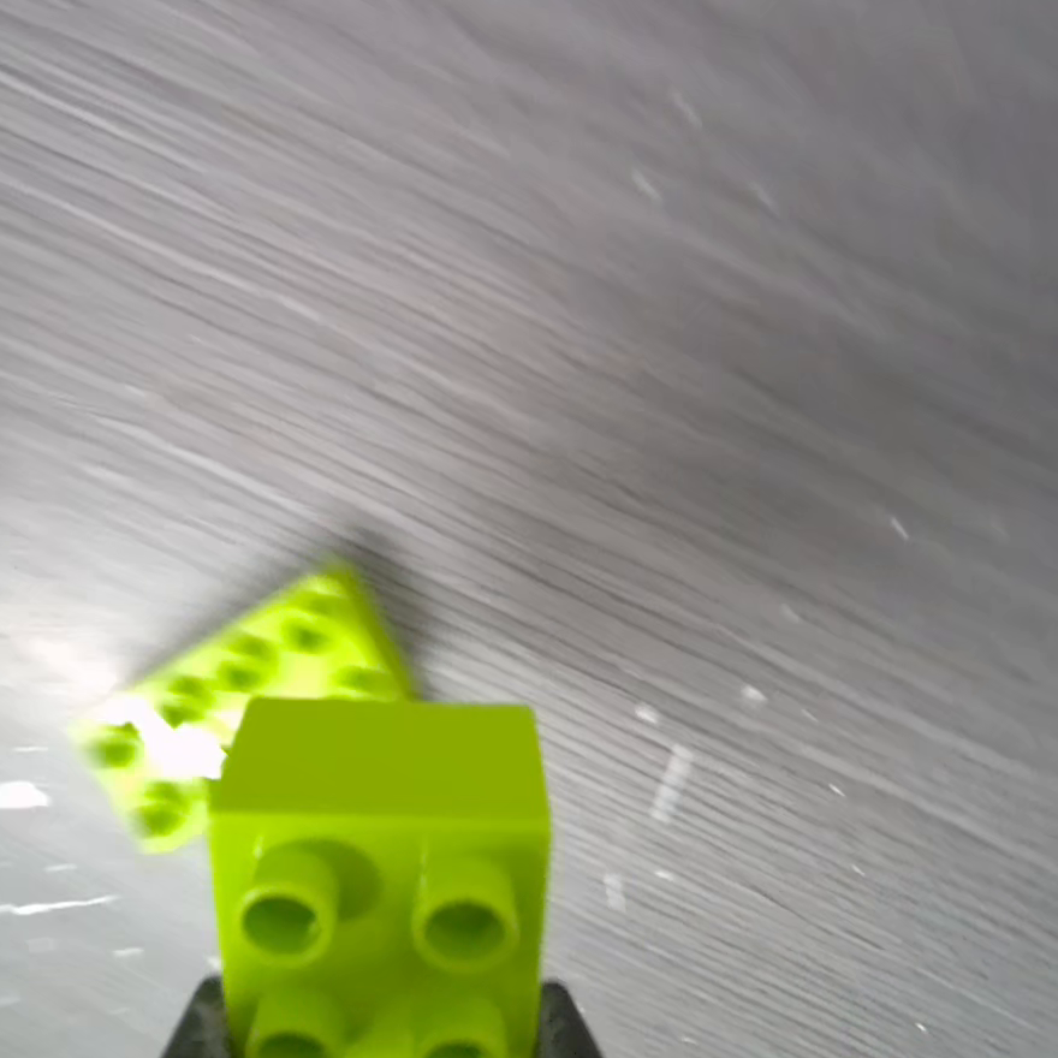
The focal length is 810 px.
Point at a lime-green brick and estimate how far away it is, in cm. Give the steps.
Position in the image: (375, 808)
Edge pixels: (225, 988), (539, 988)
Size in the image = 539 - 225 = 314 px
Physical size ≈ 2.9 cm
Distance = focal length * physical size / size in the image = 810 * 2.9 / 314 = 7.5 cm
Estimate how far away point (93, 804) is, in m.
0.195
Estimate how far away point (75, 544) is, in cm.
18.3
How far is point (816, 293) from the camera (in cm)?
15.3
